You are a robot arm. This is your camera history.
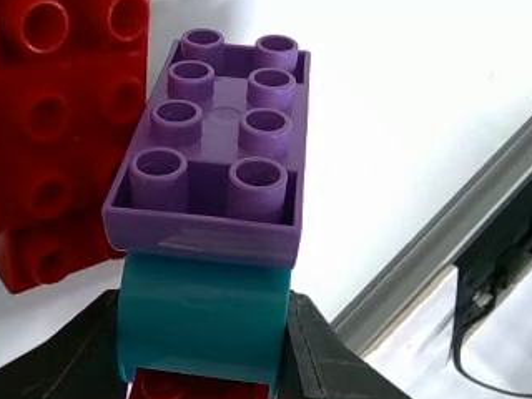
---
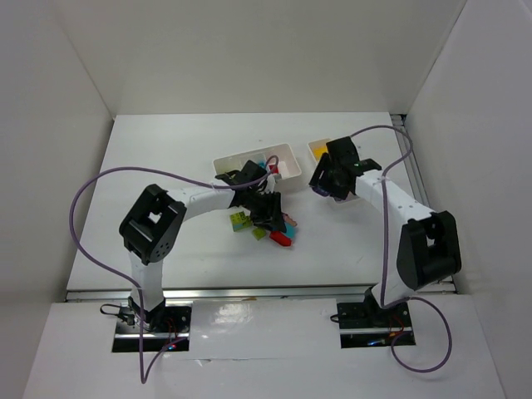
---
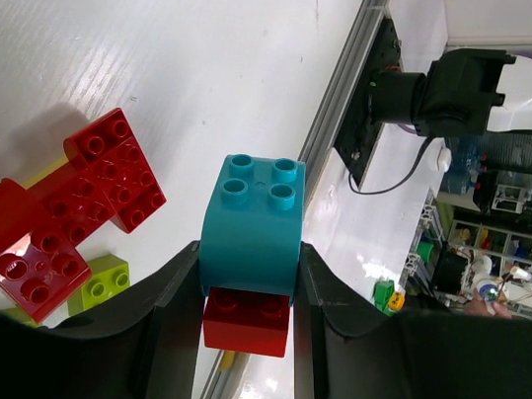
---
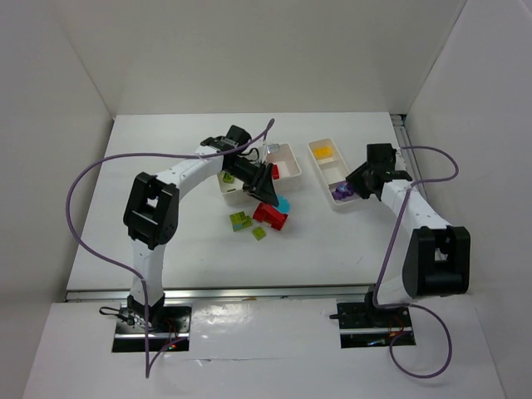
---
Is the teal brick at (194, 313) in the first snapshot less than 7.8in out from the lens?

Yes.

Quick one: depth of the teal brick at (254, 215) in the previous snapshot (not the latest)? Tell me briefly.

5.0in or so.

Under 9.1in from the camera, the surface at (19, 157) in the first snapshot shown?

Yes.

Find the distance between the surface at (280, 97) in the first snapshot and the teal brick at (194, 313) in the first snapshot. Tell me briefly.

About 1.7in apart.

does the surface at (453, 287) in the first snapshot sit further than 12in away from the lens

Yes.

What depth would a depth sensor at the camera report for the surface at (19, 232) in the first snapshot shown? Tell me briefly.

Looks like 4.9in.

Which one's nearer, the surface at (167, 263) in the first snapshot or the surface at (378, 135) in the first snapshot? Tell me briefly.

The surface at (167, 263) in the first snapshot, it seems.

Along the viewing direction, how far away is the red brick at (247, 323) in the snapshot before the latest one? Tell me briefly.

5.4in from the camera.

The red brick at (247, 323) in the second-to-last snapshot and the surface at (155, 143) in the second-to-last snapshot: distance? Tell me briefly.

The distance is about 6.2in.

